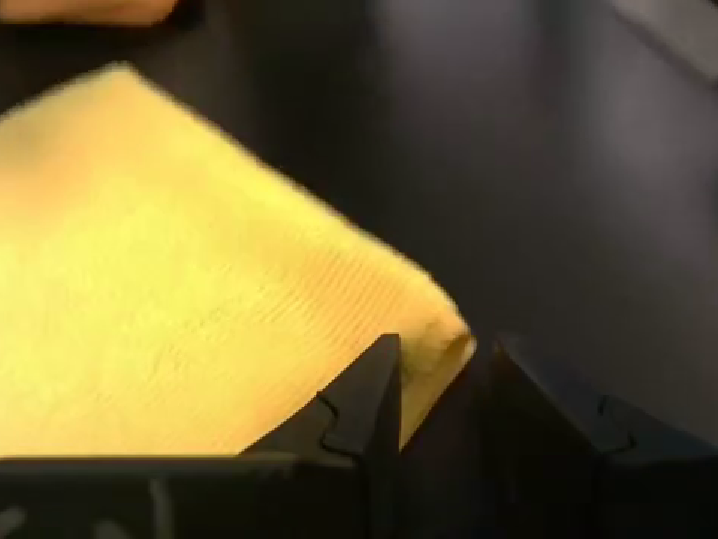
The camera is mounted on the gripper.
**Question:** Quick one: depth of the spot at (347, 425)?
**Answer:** 65 millimeters

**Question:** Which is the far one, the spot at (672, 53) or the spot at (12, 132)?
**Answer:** the spot at (672, 53)

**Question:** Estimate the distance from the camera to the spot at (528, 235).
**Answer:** 140 millimeters

